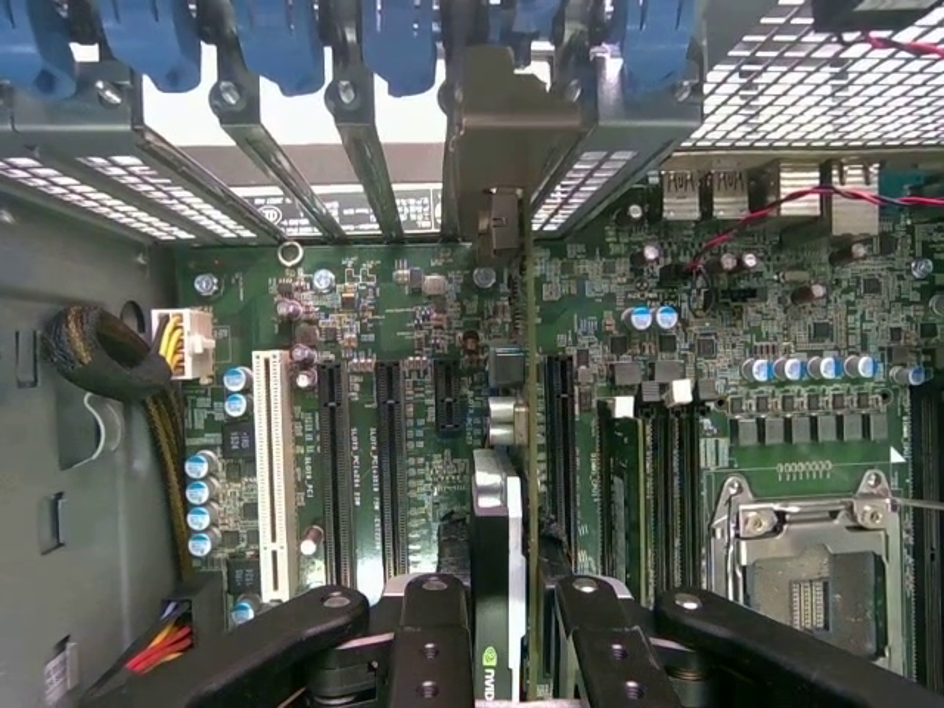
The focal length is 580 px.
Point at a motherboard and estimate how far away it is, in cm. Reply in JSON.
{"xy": [729, 398], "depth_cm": 21.9}
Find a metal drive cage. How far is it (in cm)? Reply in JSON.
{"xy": [689, 80], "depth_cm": 10.5}
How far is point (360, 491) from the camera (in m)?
0.211
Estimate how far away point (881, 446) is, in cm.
22.3
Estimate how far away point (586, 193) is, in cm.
15.4
